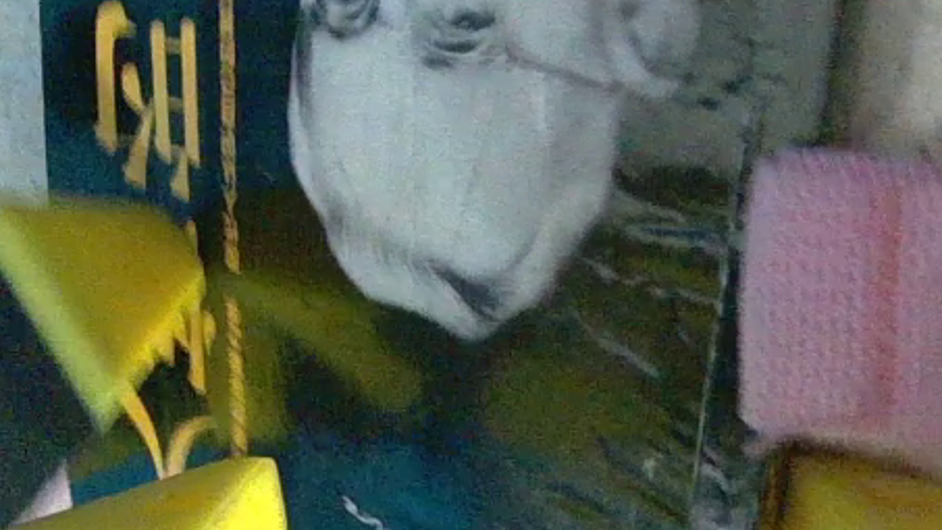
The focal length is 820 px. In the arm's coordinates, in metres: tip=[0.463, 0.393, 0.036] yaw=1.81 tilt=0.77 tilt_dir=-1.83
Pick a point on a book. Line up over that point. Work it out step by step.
Book: at (471, 3)
Spot straight below the gripper: (558, 481)
Error right in the image ≈ -0.012 m
Error up in the image ≈ 0.057 m
Image right, in the arm's axes = (cos(yaw), sin(yaw)) = (cos(1.81), sin(1.81)) = (-0.237, 0.972)
Image up, in the arm's axes = (-sin(yaw), cos(yaw)) = (-0.972, -0.237)
Move = error right × image right + error up × image up = -0.012 × (-0.237, 0.972) + 0.057 × (-0.972, -0.237) = (-0.053, -0.025) m
Goal = tip + move = (0.463, 0.393) + (-0.053, -0.025) = (0.410, 0.368) m
Distance to move = √((-0.053)² + (-0.025)²) = 0.059 m
Lined up to begin with (within 0.02 m)? 0.059 ≥ 0.02, so no
